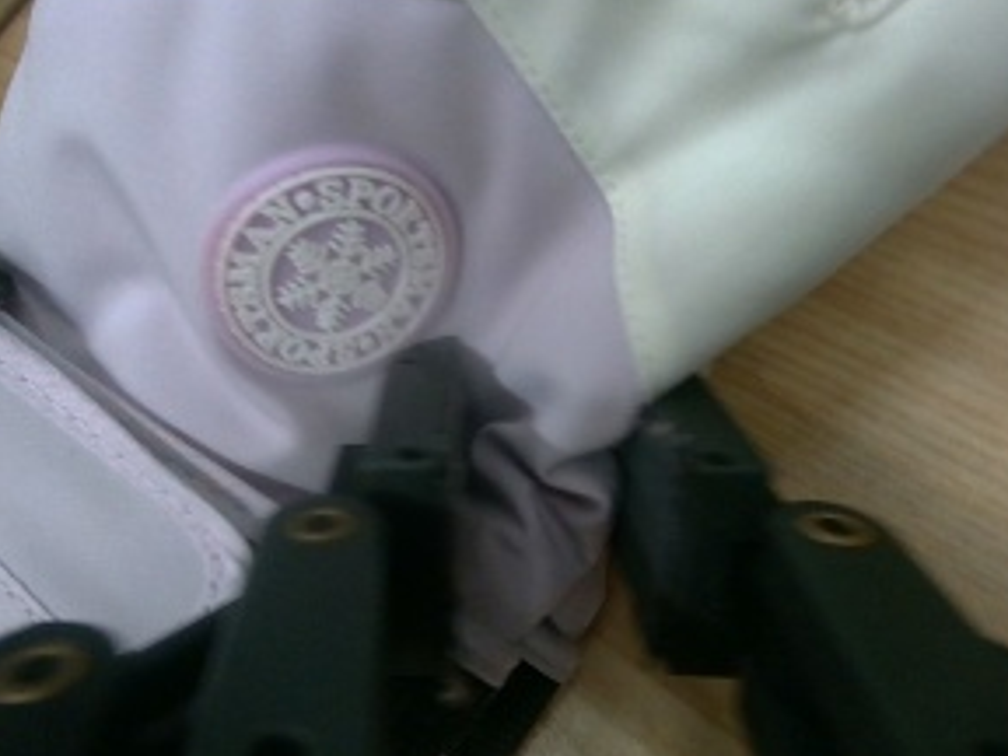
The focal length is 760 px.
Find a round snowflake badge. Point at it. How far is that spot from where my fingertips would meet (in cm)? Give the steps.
Where the fingertips would meet: at (517, 418), depth: about 11.2 cm
Round snowflake badge: at (337, 239), depth: about 9.2 cm
Forward = object depth - fingertip depth = 9.2 - 11.2 = -2.0 cm
Right of the fingertips: about -2.3 cm
Down from the fingertips: about -2.3 cm
Distance = sqrt(forward^2 + right^2 + down^2) = sqrt((-2.0)^2 + (-2.3)^2 + (-2.3)^2) = 3.8 cm
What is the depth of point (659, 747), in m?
0.102
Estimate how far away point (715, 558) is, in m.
0.075
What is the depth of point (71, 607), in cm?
9.8
